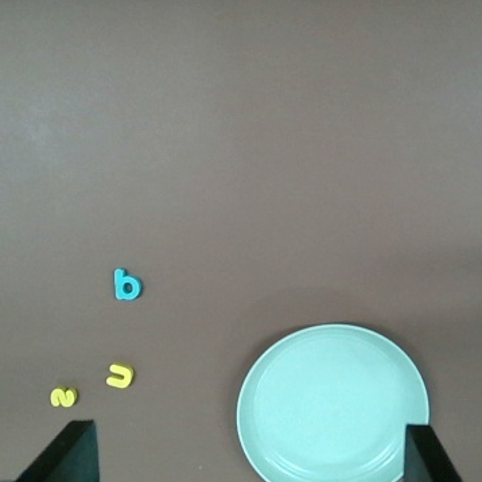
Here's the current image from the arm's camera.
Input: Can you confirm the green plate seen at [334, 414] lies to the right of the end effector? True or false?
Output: true
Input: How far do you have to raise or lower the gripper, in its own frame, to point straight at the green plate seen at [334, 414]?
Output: down 16.5 centimeters
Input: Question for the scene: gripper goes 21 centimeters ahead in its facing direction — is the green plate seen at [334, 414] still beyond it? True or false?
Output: true
